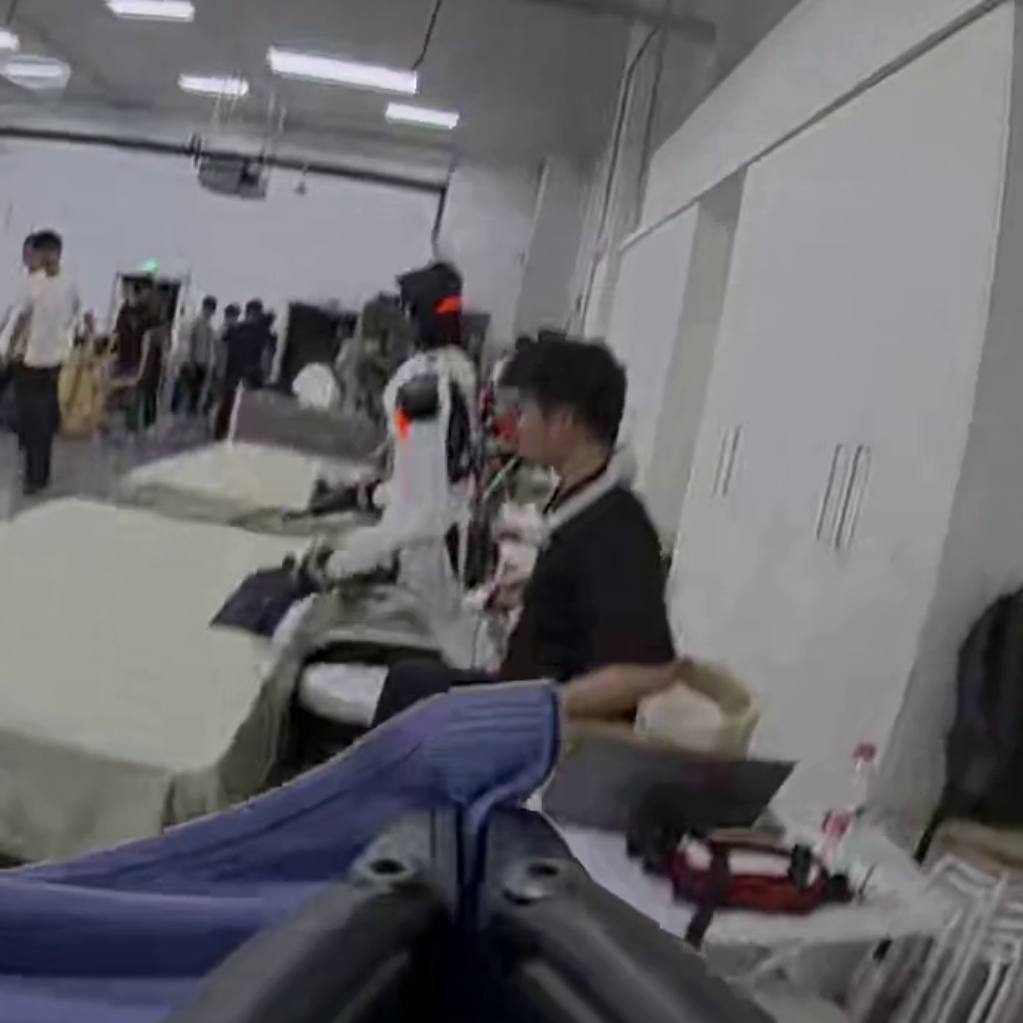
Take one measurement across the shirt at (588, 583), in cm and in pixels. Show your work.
Actual span ~ 28.1 cm
Endpoints: (522, 592), (664, 573)
Span in pixels = sqrt((664 - 522)**2 + (592 - 573)**2) = 143 px
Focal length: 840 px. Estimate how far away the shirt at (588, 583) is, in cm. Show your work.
Depth = focal length * actual span / span in pixels = 840 * 28.1 / 143 = 165.1 cm
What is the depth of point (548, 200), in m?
7.32
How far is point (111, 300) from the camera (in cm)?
692.4
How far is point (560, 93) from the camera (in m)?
7.26
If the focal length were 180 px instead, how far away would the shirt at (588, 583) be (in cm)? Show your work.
Depth = focal length * actual span / span in pixels = 180 * 28.1 / 143 = 35.4 cm
